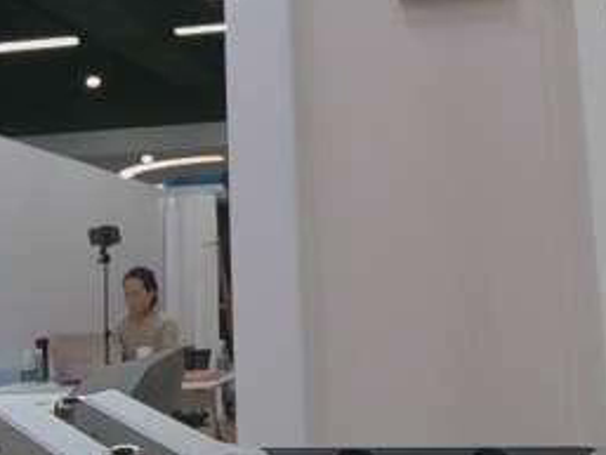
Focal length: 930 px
- measured distance pixel 112,126 to pixel 147,109 (m): 0.28
- depth offset pixel 36,324 relative to pixel 545,234 (m): 4.84
- farther of pixel 88,41 and pixel 336,267: pixel 88,41
